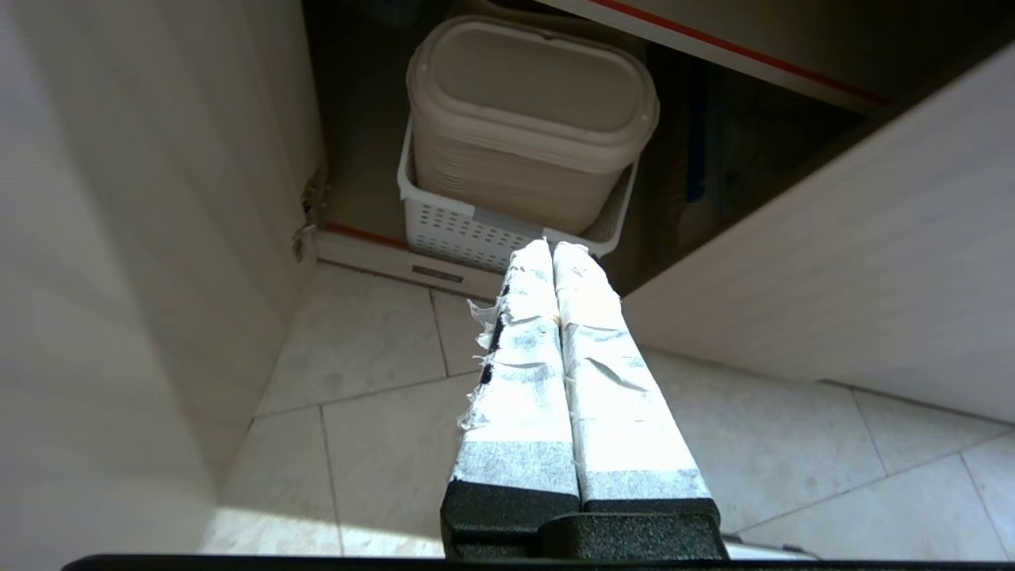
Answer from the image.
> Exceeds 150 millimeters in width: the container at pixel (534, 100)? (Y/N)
Y
